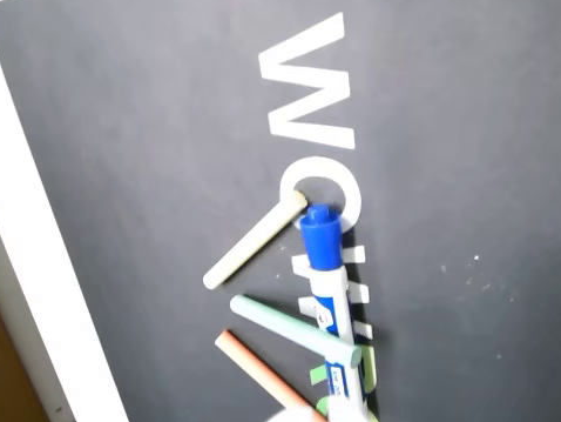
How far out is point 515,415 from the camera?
0.17 meters

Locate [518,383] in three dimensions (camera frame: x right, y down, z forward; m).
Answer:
(0.102, 0.074, 0.168)

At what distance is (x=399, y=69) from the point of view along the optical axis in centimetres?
15.0

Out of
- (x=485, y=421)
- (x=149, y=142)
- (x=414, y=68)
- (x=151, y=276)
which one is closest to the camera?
(x=414, y=68)

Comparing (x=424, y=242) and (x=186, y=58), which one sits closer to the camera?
(x=424, y=242)

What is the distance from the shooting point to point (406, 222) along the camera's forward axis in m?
0.17

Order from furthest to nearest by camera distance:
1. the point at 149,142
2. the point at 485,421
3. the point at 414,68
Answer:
1. the point at 149,142
2. the point at 485,421
3. the point at 414,68

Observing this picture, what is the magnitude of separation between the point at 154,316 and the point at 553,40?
0.25 metres

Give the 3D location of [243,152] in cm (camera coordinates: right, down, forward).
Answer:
(-1.7, -2.8, 19.4)

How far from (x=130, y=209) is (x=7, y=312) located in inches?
11.07

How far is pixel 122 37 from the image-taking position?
20.5 centimetres

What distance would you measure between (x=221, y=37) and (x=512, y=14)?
4.42 inches

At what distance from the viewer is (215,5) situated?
176mm

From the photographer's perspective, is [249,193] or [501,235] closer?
[501,235]

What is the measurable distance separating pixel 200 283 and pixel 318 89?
0.13 m

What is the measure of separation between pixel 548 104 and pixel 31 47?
0.840ft

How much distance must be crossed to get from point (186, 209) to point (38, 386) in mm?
370

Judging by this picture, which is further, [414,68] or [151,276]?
[151,276]

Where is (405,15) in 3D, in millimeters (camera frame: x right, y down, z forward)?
(44, -68, 143)

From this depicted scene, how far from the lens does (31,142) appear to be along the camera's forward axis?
0.874 feet

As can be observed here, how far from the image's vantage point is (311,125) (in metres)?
0.17

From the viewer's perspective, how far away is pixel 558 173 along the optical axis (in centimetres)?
13.6

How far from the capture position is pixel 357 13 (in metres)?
0.15
